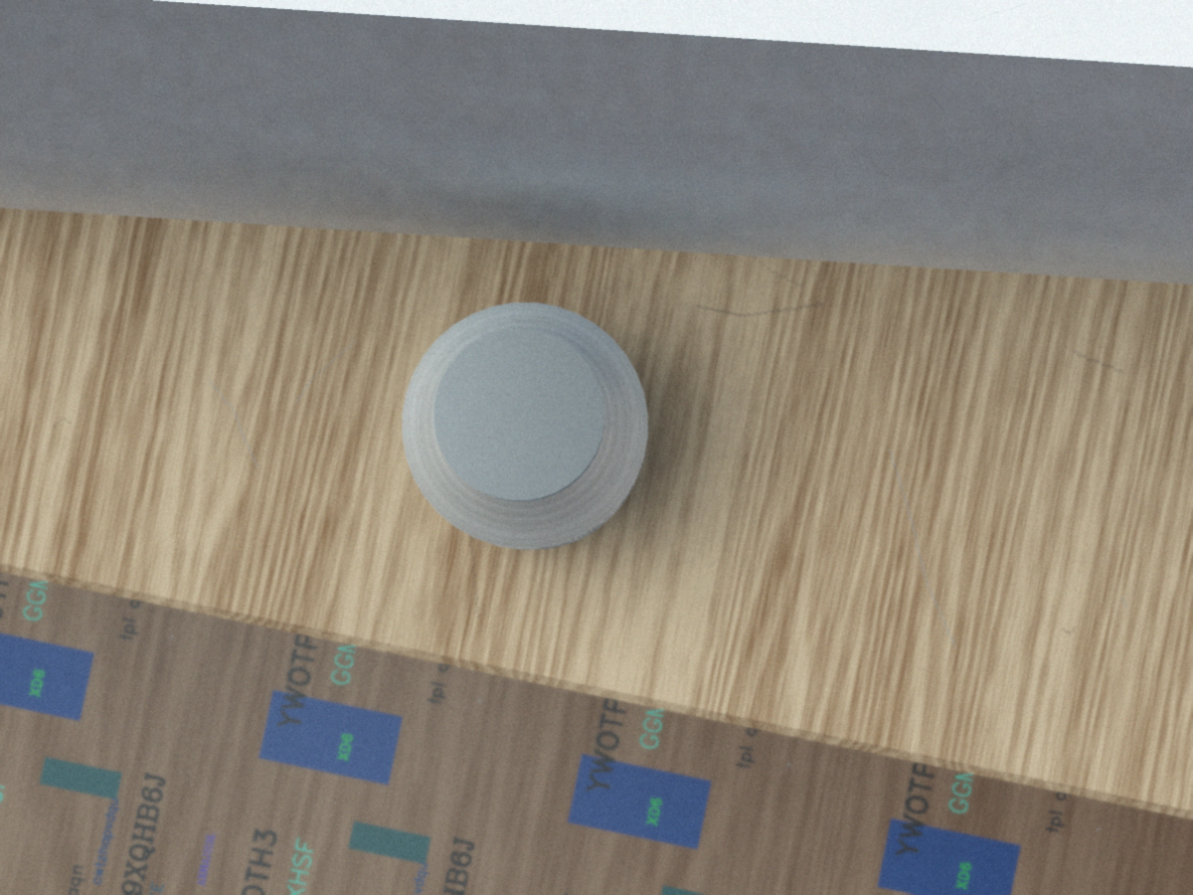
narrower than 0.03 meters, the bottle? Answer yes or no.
no
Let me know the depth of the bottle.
0.502 meters
